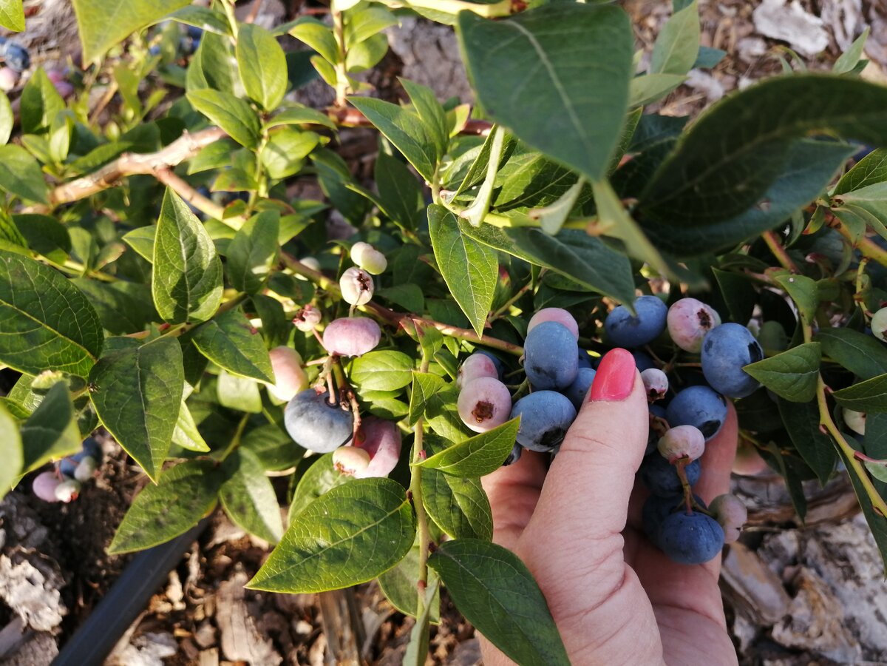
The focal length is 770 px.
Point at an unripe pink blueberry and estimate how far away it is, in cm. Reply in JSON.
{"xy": [378, 447], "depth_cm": 17.9}
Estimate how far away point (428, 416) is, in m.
0.17
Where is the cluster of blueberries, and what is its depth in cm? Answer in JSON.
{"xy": [667, 421], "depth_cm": 18.7}
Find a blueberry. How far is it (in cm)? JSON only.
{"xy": [730, 360], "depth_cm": 17.1}
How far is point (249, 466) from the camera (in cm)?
20.8
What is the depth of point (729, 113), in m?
0.10
